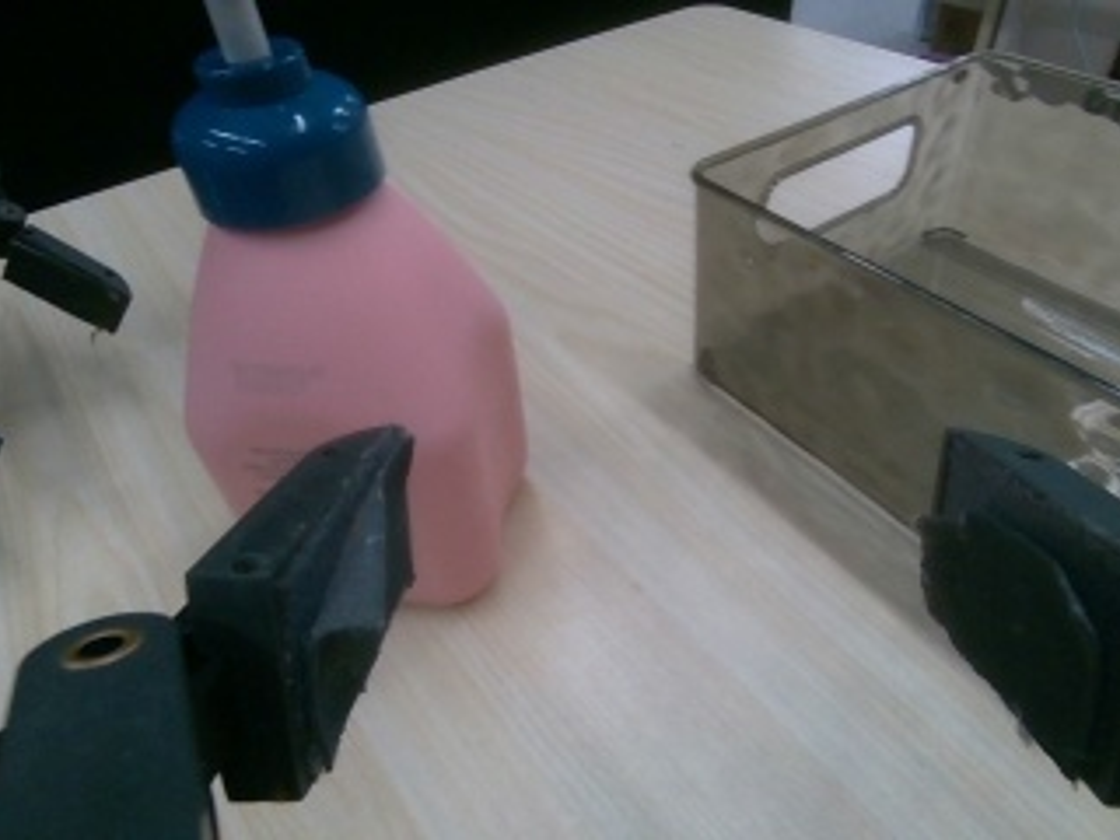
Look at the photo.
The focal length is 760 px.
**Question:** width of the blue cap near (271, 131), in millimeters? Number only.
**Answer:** 36

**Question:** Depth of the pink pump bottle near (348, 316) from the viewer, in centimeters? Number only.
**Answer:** 15.2

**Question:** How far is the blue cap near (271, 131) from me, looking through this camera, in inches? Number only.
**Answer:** 5.3

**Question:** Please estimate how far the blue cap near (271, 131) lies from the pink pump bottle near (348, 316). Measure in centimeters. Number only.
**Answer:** 3.6

